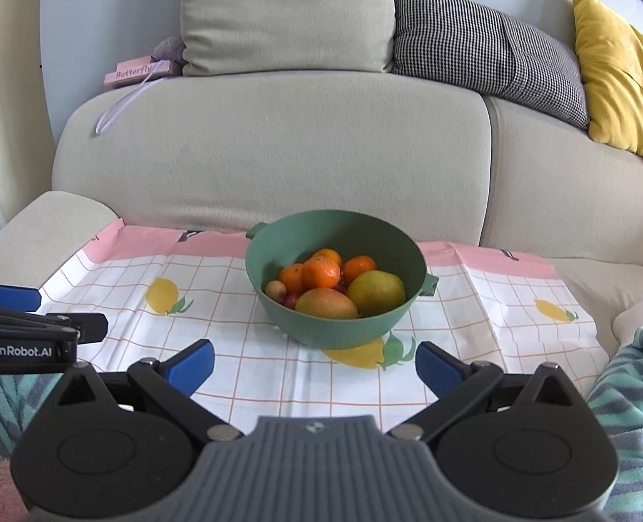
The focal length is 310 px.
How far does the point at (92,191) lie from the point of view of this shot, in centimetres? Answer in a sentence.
Relative to the camera, the point at (92,191) sits at a depth of 54.5 centimetres.
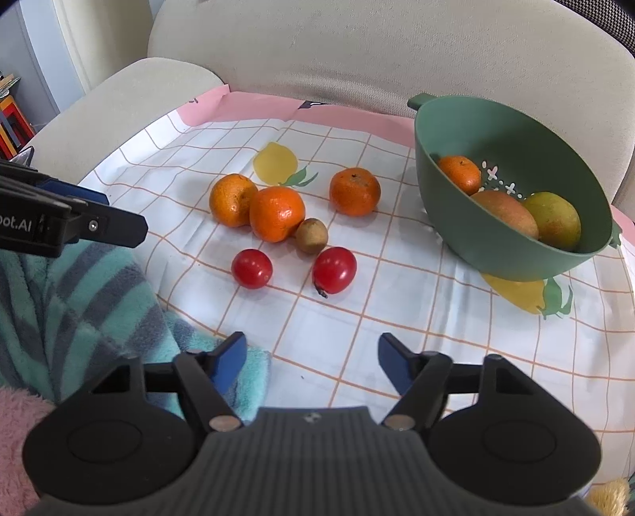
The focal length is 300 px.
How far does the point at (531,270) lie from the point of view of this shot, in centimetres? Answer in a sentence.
Relative to the camera, the point at (531,270) sits at a depth of 16.9 centimetres.
